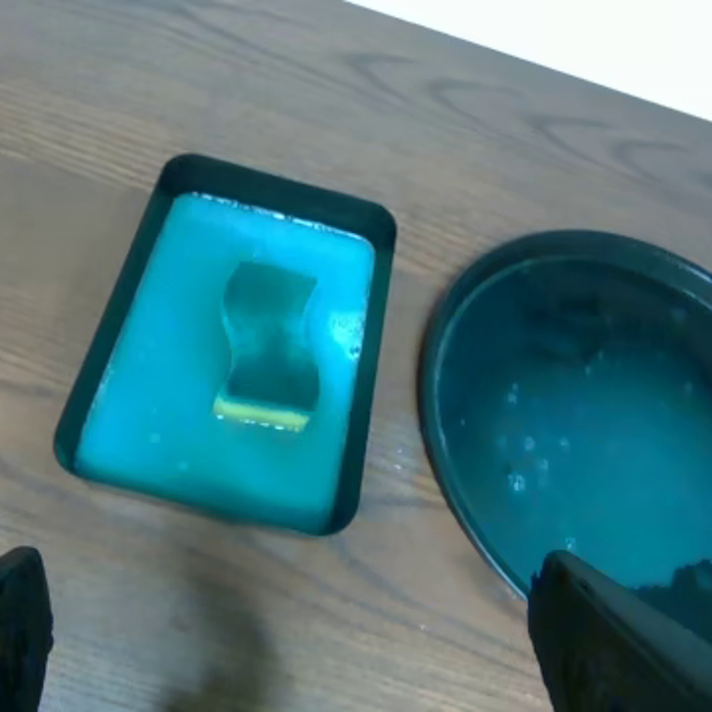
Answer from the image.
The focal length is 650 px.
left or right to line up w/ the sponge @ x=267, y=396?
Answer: left
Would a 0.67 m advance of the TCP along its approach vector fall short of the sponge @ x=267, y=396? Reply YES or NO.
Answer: NO.
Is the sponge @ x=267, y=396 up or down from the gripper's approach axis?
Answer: Down.
